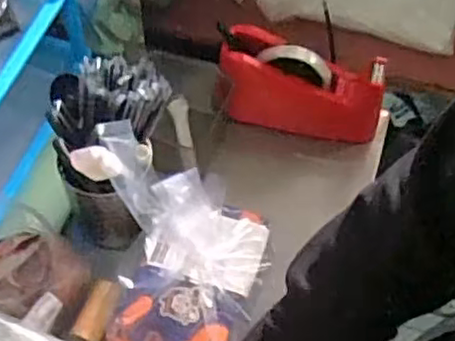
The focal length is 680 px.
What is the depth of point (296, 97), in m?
0.775
